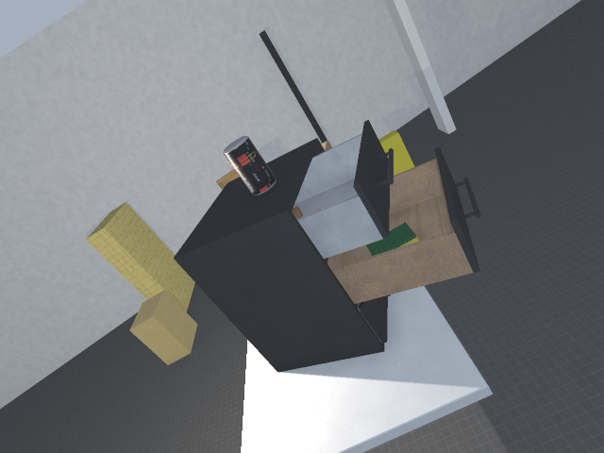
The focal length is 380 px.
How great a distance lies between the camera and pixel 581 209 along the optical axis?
77.44 inches

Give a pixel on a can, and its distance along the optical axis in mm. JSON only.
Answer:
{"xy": [250, 165], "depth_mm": 817}

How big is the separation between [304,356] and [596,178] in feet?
6.76

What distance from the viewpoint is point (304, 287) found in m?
0.80

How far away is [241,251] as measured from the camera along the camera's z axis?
2.551 feet

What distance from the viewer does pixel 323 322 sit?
33.67 inches

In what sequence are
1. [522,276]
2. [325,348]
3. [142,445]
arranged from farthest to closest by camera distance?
[142,445], [522,276], [325,348]

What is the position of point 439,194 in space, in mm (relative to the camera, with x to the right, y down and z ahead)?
(352, -81, 970)

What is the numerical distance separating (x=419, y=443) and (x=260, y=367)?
2.816 feet

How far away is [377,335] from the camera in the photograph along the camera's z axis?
86.8cm

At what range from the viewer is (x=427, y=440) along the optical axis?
148.4 centimetres

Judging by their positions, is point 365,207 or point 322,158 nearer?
point 365,207

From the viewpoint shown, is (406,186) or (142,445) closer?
(406,186)

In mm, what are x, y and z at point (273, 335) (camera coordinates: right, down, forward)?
(-70, 265, 918)

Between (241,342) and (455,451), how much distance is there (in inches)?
63.14

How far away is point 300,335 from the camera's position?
89.8 centimetres

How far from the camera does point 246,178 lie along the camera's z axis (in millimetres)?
833

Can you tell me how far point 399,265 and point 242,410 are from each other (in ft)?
5.85
